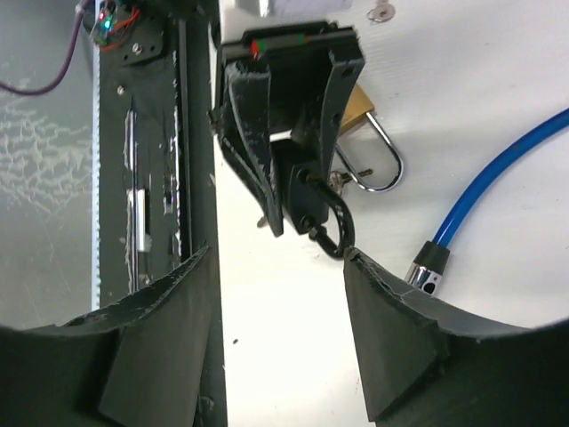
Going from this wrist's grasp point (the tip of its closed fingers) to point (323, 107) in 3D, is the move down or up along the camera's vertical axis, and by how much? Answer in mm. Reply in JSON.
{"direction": "up", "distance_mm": 81}

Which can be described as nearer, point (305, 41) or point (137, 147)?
point (305, 41)

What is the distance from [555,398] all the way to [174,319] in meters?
0.08

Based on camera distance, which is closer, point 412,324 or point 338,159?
point 412,324

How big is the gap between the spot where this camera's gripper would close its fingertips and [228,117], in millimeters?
106

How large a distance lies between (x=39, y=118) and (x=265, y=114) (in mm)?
434

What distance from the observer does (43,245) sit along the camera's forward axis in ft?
1.46

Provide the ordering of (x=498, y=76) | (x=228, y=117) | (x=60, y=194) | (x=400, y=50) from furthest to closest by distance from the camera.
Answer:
1. (x=60, y=194)
2. (x=400, y=50)
3. (x=498, y=76)
4. (x=228, y=117)

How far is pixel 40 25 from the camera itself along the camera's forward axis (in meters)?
0.49

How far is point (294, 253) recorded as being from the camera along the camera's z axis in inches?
13.00

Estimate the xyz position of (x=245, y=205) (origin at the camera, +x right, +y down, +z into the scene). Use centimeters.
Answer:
(-3.9, -1.0, 35.4)

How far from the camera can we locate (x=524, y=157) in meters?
0.27

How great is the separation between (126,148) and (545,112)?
417 mm

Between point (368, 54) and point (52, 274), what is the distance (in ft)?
1.47

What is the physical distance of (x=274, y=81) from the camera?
0.20 m

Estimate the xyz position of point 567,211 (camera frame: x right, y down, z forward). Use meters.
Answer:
(0.213, -0.003, 0.259)

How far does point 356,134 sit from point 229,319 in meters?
0.22

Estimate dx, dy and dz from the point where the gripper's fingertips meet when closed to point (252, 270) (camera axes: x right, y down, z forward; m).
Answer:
(-0.029, 0.039, 0.194)

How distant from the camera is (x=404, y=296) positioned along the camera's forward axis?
3.60 inches

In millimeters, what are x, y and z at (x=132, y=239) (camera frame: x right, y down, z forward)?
(-174, 29, 394)

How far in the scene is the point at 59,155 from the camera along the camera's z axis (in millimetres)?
450

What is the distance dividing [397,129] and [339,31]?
5.36 inches

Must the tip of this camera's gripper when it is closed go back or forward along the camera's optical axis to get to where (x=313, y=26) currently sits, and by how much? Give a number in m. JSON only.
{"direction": "forward", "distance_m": 0.040}

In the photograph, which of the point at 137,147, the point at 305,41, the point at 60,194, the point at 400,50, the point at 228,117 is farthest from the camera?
the point at 60,194

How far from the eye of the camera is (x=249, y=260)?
346 millimetres

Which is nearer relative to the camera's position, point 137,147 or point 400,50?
point 400,50

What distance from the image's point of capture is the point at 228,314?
1.141 ft
